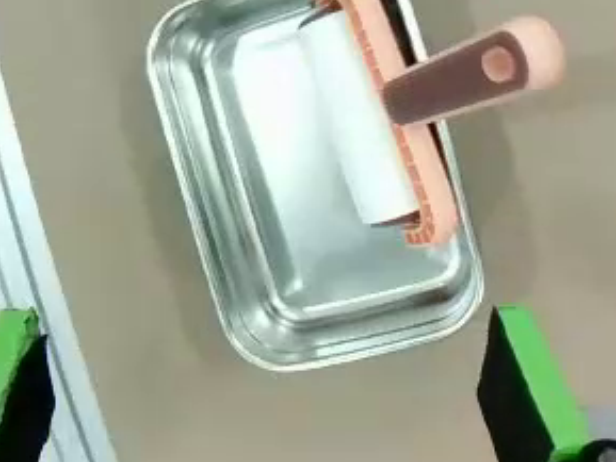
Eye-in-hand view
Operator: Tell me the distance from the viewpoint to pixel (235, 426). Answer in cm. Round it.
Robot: 44 centimetres
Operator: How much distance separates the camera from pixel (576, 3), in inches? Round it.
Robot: 14 inches
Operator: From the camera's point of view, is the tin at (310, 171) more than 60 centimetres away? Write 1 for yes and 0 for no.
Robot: 0
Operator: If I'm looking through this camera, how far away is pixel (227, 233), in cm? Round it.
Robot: 40 centimetres
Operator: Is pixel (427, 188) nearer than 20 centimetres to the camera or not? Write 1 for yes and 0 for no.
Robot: 0
